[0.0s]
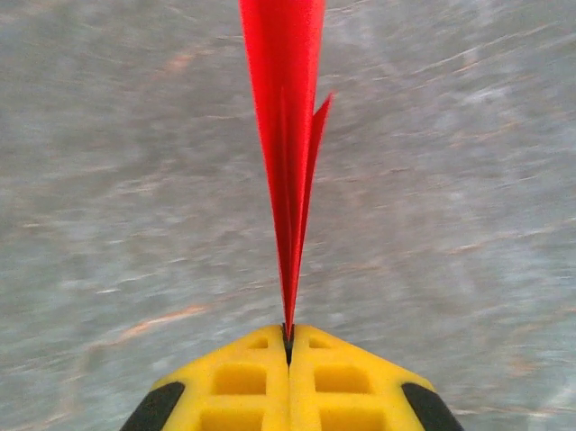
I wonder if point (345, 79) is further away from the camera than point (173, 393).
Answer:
yes
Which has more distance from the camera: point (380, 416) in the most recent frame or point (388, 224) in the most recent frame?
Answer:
Point (388, 224) in the most recent frame, I'd say.
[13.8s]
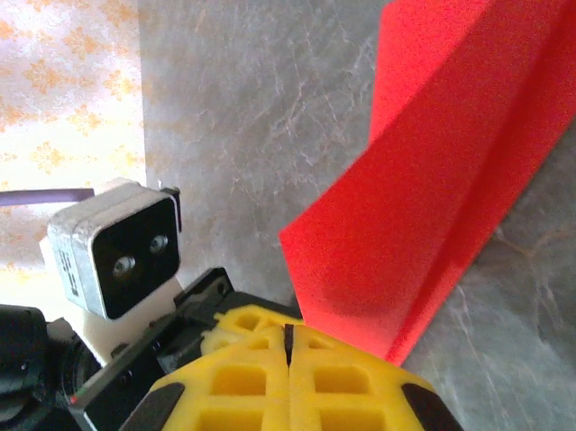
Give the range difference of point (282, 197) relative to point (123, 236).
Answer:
Estimated 7.3 cm.
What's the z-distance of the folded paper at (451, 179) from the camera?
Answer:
9.7 cm from the camera.
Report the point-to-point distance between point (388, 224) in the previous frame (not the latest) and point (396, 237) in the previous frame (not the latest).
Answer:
1.0 cm or so.
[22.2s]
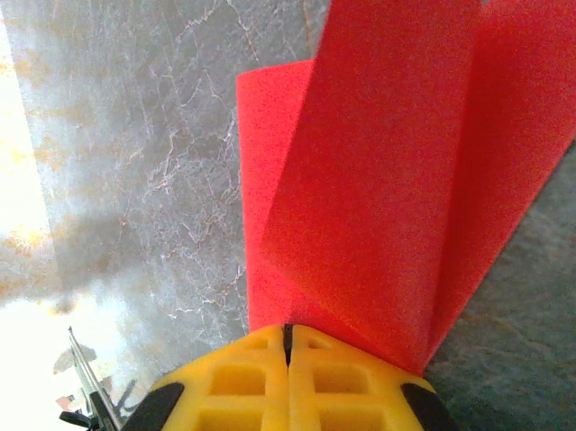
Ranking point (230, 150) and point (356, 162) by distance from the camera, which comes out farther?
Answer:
That's point (230, 150).
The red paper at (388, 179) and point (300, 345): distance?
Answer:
Approximately 4.2 cm.
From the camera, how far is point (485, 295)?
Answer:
Roughly 5.5 cm from the viewpoint.
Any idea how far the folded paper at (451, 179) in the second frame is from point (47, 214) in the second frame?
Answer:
About 70.6 cm apart.
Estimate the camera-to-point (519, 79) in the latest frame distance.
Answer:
Point (519, 79) in the latest frame sits about 4.7 cm away.
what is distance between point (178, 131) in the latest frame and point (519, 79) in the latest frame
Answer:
Approximately 11.0 cm.
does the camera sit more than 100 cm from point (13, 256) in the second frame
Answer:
no
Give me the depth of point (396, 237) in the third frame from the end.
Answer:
Somewhere near 21.4 cm.
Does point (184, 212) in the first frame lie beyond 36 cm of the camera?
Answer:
no
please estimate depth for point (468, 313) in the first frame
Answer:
Somewhere near 20.4 cm.
